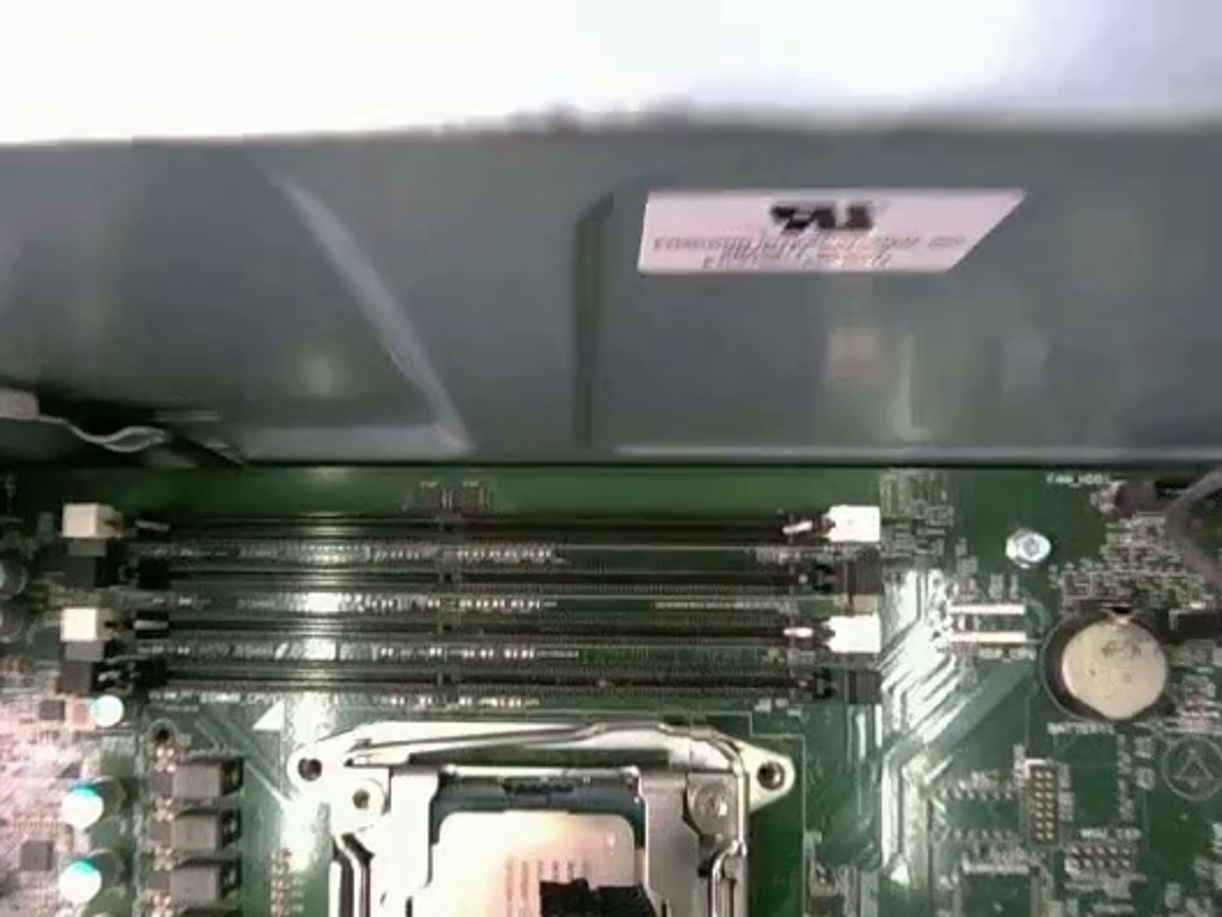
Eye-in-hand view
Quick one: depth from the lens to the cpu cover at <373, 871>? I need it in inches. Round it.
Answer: 7 inches
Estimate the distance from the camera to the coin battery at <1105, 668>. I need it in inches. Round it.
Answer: 7 inches
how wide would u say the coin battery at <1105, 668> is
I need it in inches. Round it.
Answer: 1 inch
